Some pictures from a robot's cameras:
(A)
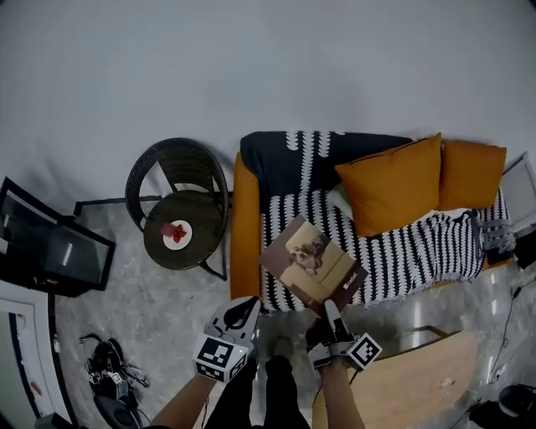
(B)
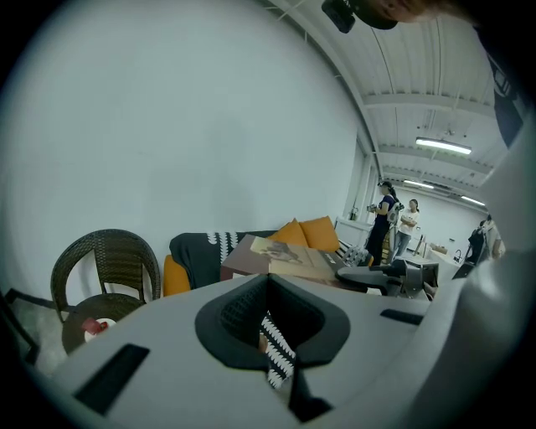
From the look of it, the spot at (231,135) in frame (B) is 656 mm from the camera.
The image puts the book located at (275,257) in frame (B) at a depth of 236 mm.
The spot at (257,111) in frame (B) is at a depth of 707 mm.
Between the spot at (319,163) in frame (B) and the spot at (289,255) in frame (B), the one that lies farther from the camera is the spot at (319,163) in frame (B).
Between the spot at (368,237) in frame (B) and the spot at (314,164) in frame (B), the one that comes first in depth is the spot at (314,164) in frame (B).
